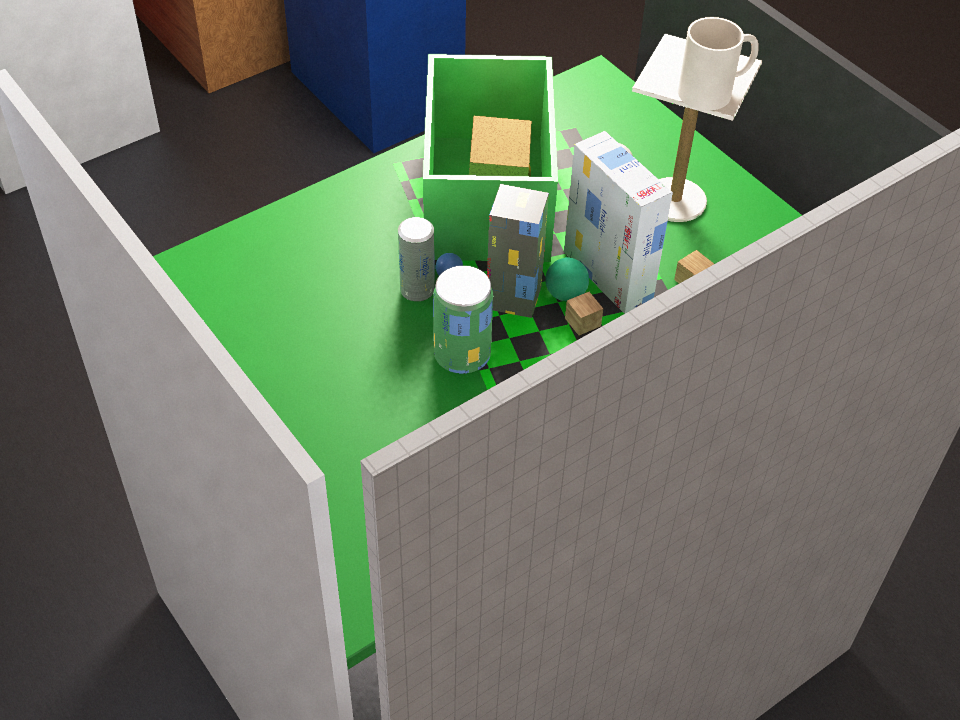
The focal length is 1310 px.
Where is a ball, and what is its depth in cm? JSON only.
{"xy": [567, 279], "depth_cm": 197.1}
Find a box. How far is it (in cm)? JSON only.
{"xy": [616, 220], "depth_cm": 190.8}
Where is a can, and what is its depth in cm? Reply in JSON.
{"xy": [416, 259], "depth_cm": 193.8}
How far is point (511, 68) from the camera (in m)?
2.146
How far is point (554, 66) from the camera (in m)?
3.862
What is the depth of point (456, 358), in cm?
189.0
